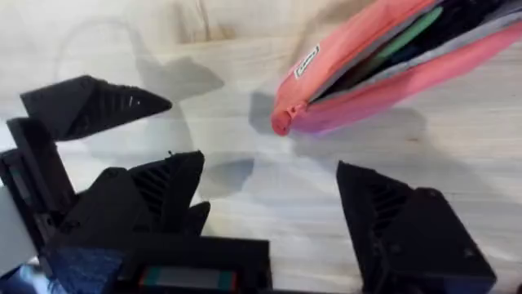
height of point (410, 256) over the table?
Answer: 0.264 m.
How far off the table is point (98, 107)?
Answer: 0.147 m.
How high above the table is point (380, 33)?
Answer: 0.078 m.
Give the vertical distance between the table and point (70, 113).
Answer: 0.163 m.
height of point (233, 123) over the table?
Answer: 0.000 m.
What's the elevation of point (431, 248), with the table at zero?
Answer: 0.260 m.
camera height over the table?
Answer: 0.339 m.
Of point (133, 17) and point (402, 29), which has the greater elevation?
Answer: Point (402, 29).
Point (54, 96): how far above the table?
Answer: 0.161 m.
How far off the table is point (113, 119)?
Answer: 0.142 m.
